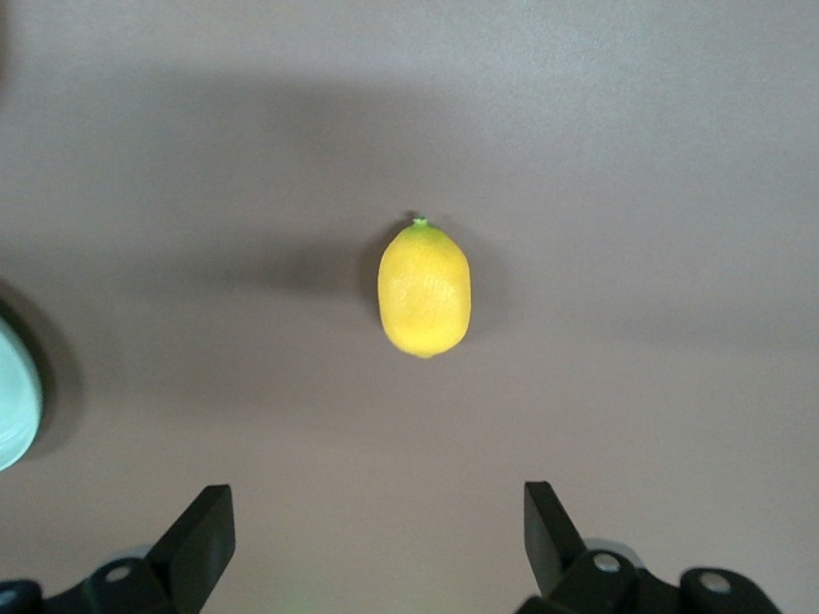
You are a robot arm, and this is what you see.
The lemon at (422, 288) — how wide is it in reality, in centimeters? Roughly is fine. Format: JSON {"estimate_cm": 6}
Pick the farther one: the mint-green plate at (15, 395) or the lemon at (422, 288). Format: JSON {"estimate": "mint-green plate"}
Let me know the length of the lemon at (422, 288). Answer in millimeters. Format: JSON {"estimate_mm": 90}
